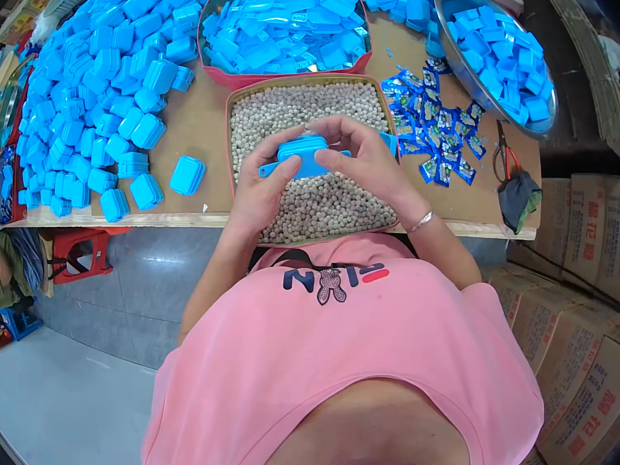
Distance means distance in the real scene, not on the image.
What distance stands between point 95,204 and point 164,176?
20.2cm

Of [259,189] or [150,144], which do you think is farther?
[150,144]

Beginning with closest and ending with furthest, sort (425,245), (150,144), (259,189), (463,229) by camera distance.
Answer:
(259,189) → (425,245) → (150,144) → (463,229)

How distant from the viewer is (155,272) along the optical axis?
3.902 feet

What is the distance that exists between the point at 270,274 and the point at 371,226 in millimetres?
189

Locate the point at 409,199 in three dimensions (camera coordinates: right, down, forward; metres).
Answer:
(0.118, -0.040, 0.283)

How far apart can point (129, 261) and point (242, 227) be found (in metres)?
1.293

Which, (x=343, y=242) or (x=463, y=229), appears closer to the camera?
(x=343, y=242)

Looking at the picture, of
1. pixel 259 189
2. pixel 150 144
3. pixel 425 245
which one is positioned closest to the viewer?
pixel 259 189

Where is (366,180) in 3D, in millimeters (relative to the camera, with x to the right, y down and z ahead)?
(63, -58, 275)

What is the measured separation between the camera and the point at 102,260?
1.022 metres

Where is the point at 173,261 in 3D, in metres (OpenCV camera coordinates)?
(-0.704, 0.147, 1.163)

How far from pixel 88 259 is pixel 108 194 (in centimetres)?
134.3

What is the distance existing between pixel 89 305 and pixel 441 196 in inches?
78.27

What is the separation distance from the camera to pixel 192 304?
33.6 centimetres

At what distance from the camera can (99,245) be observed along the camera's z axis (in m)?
0.994

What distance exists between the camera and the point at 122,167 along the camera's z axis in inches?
13.21

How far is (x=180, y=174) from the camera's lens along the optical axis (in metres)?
0.363

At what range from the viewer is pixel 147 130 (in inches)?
13.79

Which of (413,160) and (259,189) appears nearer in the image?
(259,189)

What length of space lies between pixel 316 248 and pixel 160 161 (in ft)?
1.086

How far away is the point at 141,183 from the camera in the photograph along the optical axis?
36.2cm

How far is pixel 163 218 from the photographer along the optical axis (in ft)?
1.391
